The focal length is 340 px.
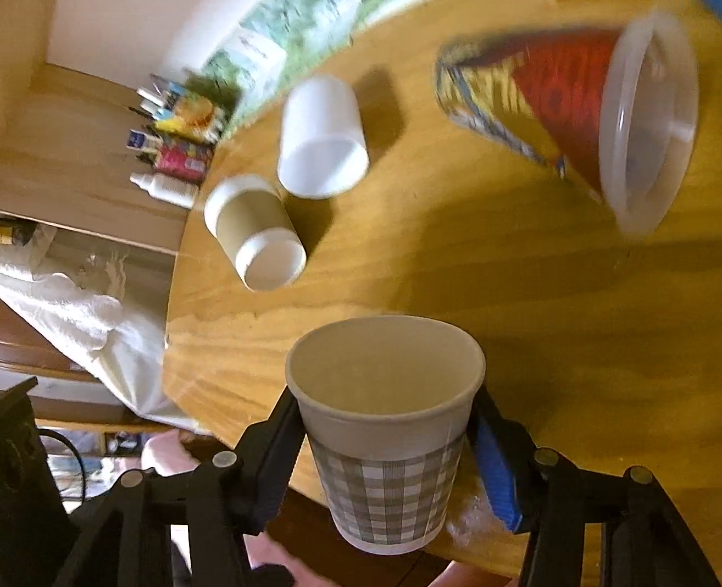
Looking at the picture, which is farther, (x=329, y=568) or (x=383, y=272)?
(x=329, y=568)

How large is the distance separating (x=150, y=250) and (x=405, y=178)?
22.99 inches

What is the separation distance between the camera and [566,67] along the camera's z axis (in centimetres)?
7.4

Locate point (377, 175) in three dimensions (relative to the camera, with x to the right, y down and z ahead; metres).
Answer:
(0.011, -0.084, 0.230)

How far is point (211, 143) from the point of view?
540mm

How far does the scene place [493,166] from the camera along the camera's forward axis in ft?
0.552

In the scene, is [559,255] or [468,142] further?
[468,142]

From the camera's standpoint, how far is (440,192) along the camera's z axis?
0.190m

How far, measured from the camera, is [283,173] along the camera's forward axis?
0.226 m

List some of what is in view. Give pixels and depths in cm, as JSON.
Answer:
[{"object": "gray checked paper cup", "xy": [390, 443], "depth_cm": 7.9}, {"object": "wooden table", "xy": [574, 311], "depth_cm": 12.9}]

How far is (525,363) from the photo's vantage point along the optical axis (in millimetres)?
141

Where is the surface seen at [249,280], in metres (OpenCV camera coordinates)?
(-0.083, -0.010, 0.245)

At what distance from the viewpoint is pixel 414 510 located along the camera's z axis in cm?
9.4

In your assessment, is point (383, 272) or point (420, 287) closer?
point (420, 287)

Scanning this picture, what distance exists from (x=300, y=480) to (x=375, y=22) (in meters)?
0.445

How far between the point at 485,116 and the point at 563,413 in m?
0.134

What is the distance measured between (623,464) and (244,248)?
25.8 cm

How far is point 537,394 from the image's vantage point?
0.439ft
